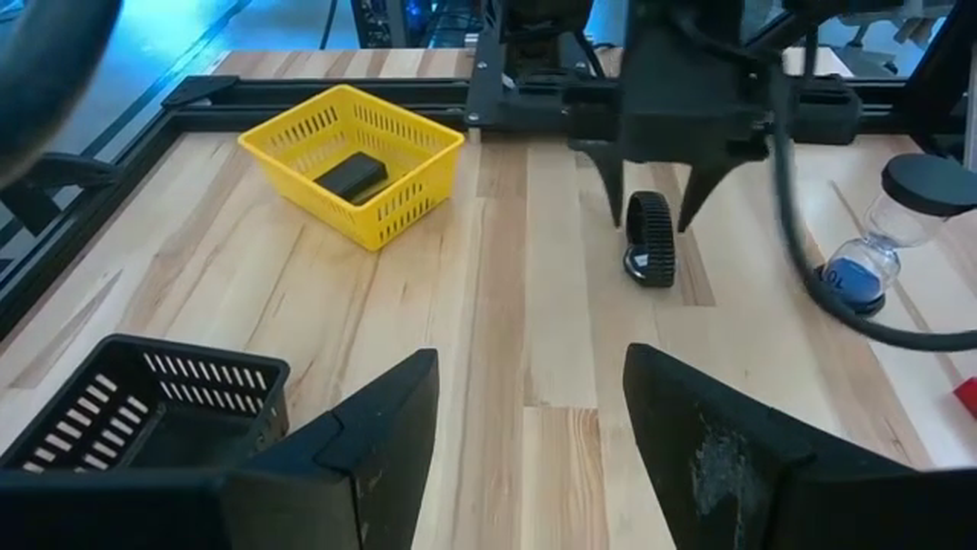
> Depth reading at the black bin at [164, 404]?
Looks like 293 millimeters.
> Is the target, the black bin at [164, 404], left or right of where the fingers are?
Left.
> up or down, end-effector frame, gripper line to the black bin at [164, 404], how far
Should be 115 millimeters down.
